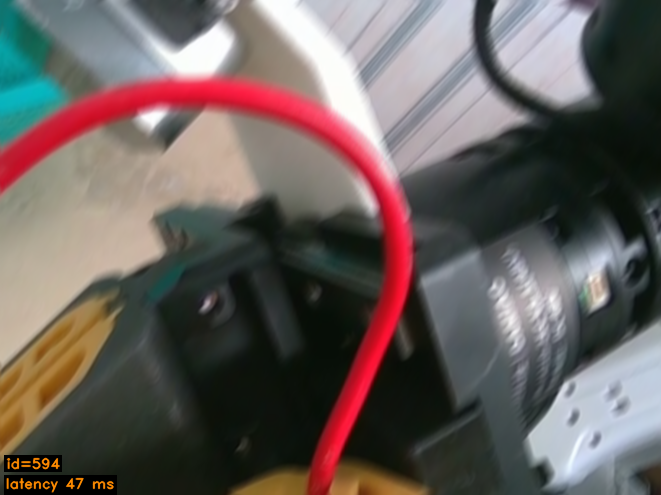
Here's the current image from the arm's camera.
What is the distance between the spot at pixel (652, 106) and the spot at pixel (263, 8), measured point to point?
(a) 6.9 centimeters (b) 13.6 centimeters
(a) 6.9 centimeters
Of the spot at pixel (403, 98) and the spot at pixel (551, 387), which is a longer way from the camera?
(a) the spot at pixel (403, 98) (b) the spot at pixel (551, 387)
(a) the spot at pixel (403, 98)
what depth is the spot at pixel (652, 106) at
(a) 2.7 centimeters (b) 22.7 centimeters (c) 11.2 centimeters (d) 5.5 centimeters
(c) 11.2 centimeters
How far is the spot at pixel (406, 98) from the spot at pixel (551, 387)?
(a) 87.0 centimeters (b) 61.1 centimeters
(b) 61.1 centimeters
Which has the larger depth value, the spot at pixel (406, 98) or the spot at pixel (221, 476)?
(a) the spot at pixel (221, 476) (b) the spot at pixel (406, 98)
(b) the spot at pixel (406, 98)
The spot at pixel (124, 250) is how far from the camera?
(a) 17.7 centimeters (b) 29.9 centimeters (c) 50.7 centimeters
(c) 50.7 centimeters
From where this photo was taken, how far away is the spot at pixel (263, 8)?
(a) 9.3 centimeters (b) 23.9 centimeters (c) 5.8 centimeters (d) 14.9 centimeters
(a) 9.3 centimeters
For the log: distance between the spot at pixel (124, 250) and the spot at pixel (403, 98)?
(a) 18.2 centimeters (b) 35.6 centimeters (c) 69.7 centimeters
(b) 35.6 centimeters
